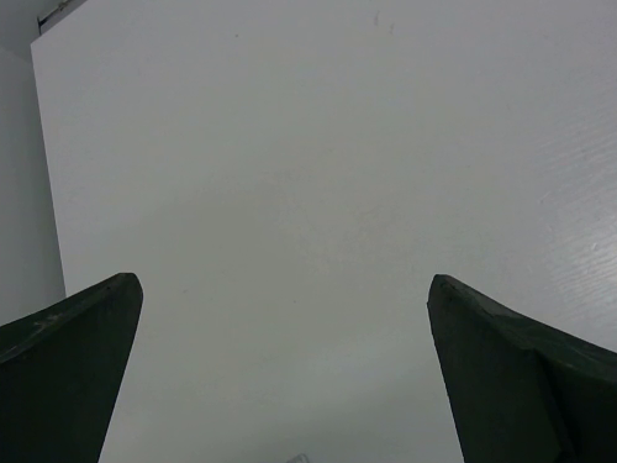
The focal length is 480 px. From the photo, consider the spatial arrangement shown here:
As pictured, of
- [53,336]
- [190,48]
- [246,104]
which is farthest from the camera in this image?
[190,48]

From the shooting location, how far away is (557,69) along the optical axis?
30.3cm

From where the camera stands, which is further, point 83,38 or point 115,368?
point 83,38

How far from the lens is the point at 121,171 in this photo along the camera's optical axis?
441 millimetres

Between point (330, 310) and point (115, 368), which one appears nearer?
point (115, 368)

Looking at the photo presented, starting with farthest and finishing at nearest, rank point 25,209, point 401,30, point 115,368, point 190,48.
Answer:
point 25,209 > point 190,48 > point 401,30 > point 115,368

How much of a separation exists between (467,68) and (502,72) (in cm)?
2.3

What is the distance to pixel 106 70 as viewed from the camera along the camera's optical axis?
0.477 m

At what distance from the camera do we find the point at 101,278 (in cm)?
42.5

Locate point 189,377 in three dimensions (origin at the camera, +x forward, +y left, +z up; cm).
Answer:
(36.9, 9.2, -11.2)

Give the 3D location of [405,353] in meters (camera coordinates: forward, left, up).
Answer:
(0.307, -0.061, -0.078)

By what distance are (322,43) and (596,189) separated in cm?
22.2

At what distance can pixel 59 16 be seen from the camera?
55.2 cm

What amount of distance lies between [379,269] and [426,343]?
56 mm

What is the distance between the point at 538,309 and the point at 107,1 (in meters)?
0.496

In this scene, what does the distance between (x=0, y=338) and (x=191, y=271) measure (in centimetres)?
29.8

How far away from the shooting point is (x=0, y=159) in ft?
1.795

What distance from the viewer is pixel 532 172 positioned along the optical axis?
0.297m

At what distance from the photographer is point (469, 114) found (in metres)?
0.321

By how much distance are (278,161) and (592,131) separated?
0.695 ft

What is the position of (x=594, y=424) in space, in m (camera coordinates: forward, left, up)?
(0.067, -0.039, -0.027)

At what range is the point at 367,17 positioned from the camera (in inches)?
14.45

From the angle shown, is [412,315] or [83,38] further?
[83,38]
